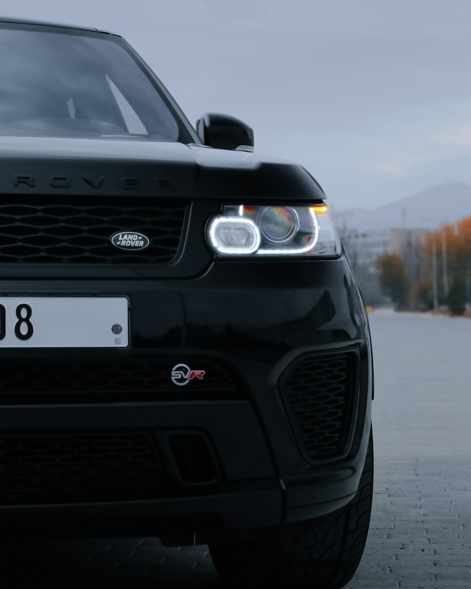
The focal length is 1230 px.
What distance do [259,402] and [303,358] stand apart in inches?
6.9

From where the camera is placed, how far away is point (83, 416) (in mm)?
2837

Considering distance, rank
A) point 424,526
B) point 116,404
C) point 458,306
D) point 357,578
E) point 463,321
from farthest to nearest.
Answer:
point 458,306
point 463,321
point 424,526
point 357,578
point 116,404

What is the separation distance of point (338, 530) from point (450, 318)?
66.2 m

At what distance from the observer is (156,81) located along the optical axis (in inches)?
180

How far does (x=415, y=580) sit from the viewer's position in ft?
13.6

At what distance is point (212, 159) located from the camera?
3241 millimetres

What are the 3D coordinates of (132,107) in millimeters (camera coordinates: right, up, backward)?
(-365, 663, -4351)

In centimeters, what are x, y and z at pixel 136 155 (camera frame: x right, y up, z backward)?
(-25, 35, -311)

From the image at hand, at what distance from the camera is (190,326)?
292cm

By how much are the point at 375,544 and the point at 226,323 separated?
211 cm

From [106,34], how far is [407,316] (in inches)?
2948

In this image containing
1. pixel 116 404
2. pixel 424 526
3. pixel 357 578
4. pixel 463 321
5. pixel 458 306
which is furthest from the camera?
pixel 458 306

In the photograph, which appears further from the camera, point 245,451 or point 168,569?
point 168,569

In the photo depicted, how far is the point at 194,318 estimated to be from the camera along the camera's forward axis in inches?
115

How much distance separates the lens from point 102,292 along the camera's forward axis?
2891 millimetres

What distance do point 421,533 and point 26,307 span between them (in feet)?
8.70

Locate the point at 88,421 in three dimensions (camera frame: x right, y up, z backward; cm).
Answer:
(-34, -29, -284)

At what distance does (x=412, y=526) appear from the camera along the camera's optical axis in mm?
5160

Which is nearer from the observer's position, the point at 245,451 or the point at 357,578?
the point at 245,451

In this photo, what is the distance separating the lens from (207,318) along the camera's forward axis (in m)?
2.94

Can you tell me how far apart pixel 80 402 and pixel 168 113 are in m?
1.76

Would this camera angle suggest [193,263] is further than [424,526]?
No
